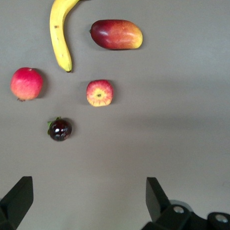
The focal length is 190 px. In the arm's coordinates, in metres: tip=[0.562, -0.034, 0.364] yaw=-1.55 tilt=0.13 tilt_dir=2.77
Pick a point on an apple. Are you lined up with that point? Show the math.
Apple: pixel (100, 93)
Going straight down, the gripper lands at: (104, 109)
Gap right in the picture ≈ -0.006 m
Gap up in the picture ≈ 0.050 m
Picture right, in the arm's axes = (cos(yaw), sin(yaw)) = (cos(-1.55), sin(-1.55)) = (0.021, -1.000)
Picture up, in the arm's axes = (-sin(yaw), cos(yaw)) = (1.000, 0.021)
Move = gap right × picture right + gap up × picture up = -0.006 × (0.021, -1.000) + 0.050 × (1.000, 0.021) = (0.050, 0.007) m
Goal = tip + move = (0.562, -0.034) + (0.050, 0.007) = (0.612, -0.027) m
Distance to move = √(0.050² + 0.007²) = 0.050 m
Lined up (within 0.02 m)? 0.050 ≥ 0.02, so no
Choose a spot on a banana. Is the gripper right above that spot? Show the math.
Banana: pixel (60, 33)
Going straight down, the gripper lands at: (104, 109)
Gap right in the picture ≈ -0.097 m
Gap up in the picture ≈ 0.189 m
Picture right, in the arm's axes = (cos(yaw), sin(yaw)) = (cos(-1.55), sin(-1.55)) = (0.021, -1.000)
Picture up, in the arm's axes = (-sin(yaw), cos(yaw)) = (1.000, 0.021)
Move = gap right × picture right + gap up × picture up = -0.097 × (0.021, -1.000) + 0.189 × (1.000, 0.021) = (0.187, 0.101) m
Goal = tip + move = (0.562, -0.034) + (0.187, 0.101) = (0.749, 0.067) m
Distance to move = √(0.187² + 0.101²) = 0.213 m
Lined up (within 0.02 m)? 0.213 ≥ 0.02, so no
